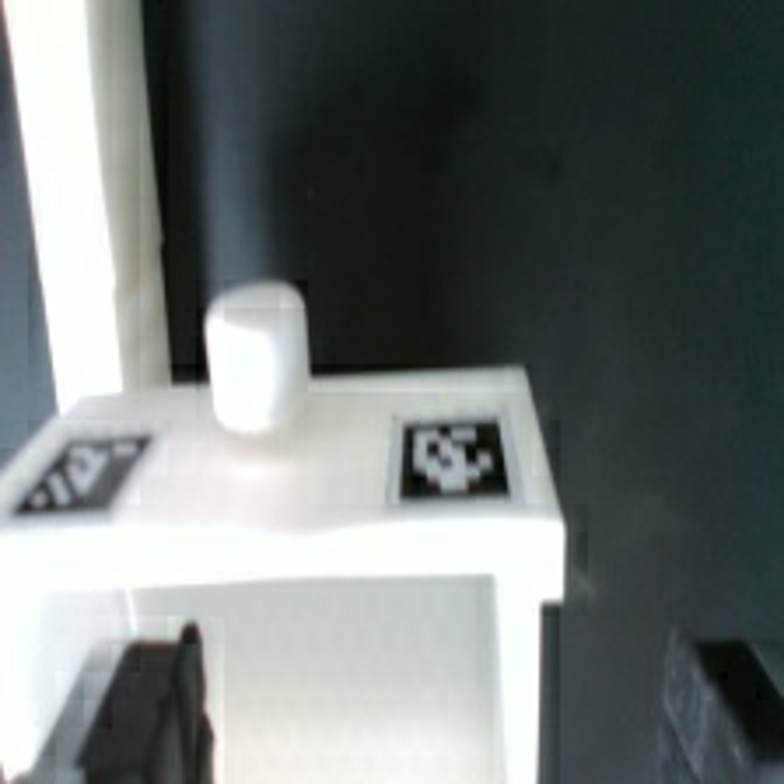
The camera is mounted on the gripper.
### Work out how far the rounded white knob at (x=257, y=337) is from the square tag at (x=85, y=474). Answer in a sentence.
The vector from the rounded white knob at (x=257, y=337) to the square tag at (x=85, y=474) has a length of 4 centimetres.

### Can you estimate how wide the rounded white knob at (x=257, y=337) actually is? Answer in a sentence.
The estimated width of the rounded white knob at (x=257, y=337) is 2 centimetres.

### I want to know how far the square tag at (x=85, y=474) is from the camera. Answer in a sentence.
The camera's distance to the square tag at (x=85, y=474) comes out to 11 centimetres.

